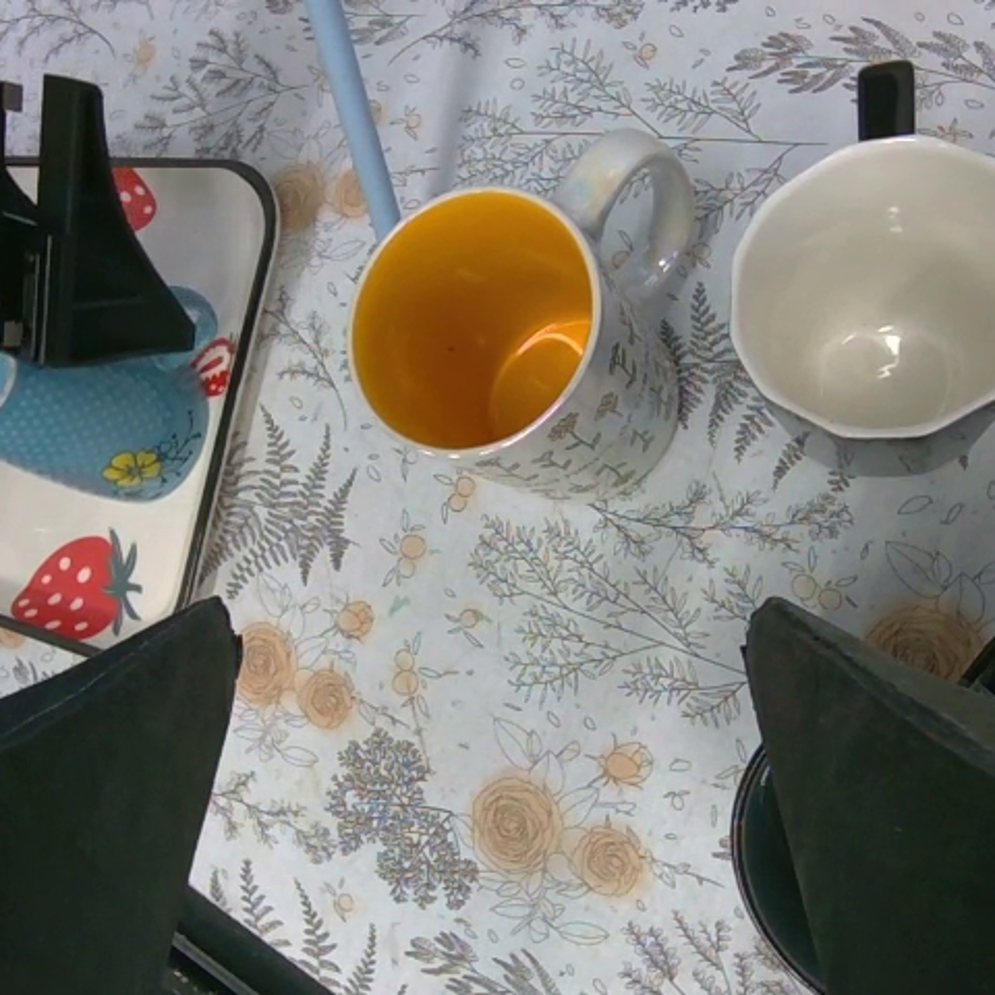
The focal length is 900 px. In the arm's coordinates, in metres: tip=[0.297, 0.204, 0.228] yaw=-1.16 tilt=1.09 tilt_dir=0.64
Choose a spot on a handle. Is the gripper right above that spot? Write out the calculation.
Handle: at (629, 156)
Where the gripper would land: (724, 640)
Gap right in the picture: about -0.004 m
Gap up in the picture: about 0.148 m
Picture right, in the arm's axes = (cos(yaw), sin(yaw)) = (cos(-1.16), sin(-1.16)) = (0.399, -0.917)
Picture up, in the arm's axes = (-sin(yaw), cos(yaw)) = (0.917, 0.399)
Move = gap right * picture right + gap up * picture up = -0.004 * (0.399, -0.917) + 0.148 * (0.917, 0.399) = (0.134, 0.063) m
Goal = tip + move = (0.297, 0.204) + (0.134, 0.063) = (0.431, 0.267) m
Distance to move = sqrt(0.134^2 + 0.063^2) = 0.148 m
Lined up (within 0.02 m)? 0.148 >= 0.02, so no
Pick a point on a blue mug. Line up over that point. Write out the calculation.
Blue mug: at (98, 425)
Where the gripper would land: (724, 640)
Gap right in the picture: about -0.264 m
Gap up in the picture: about 0.098 m
Picture right, in the arm's axes = (cos(yaw), sin(yaw)) = (cos(-1.16), sin(-1.16)) = (0.399, -0.917)
Picture up, in the arm's axes = (-sin(yaw), cos(yaw)) = (0.917, 0.399)
Move = gap right * picture right + gap up * picture up = -0.264 * (0.399, -0.917) + 0.098 * (0.917, 0.399) = (-0.015, 0.281) m
Goal = tip + move = (0.297, 0.204) + (-0.015, 0.281) = (0.282, 0.485) m
Distance to move = sqrt((-0.015)^2 + 0.281^2) = 0.281 m
Lined up already (within 0.02 m)? 0.281 >= 0.02, so no
